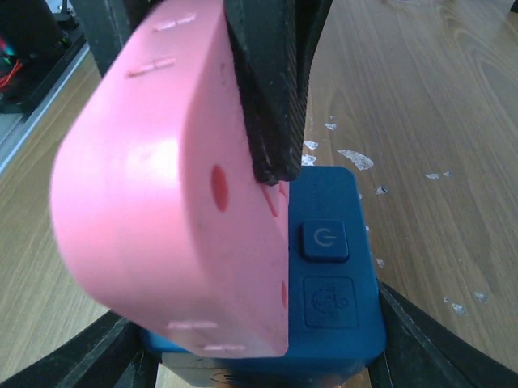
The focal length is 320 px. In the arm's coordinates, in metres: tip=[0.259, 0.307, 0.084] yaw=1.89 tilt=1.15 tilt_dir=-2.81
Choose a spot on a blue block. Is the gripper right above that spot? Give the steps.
Blue block: at (332, 275)
Where the gripper would land: (261, 303)
Offset right in the picture ≈ 0.018 m
Offset up in the picture ≈ -0.002 m
Picture right, in the arm's axes = (cos(yaw), sin(yaw)) = (cos(1.89), sin(1.89)) = (-0.314, 0.949)
Picture up, in the arm's axes = (-sin(yaw), cos(yaw)) = (-0.949, -0.314)
Move = offset right × picture right + offset up × picture up = 0.018 × (-0.314, 0.949) + (-0.002) × (-0.949, -0.314) = (-0.004, 0.018) m
Target = tip + move = (0.259, 0.307) + (-0.004, 0.018) = (0.255, 0.325) m
Distance to move = √((-0.004)² + 0.018²) = 0.018 m
Lined up (within 0.02 m)? 0.018 < 0.02, so yes
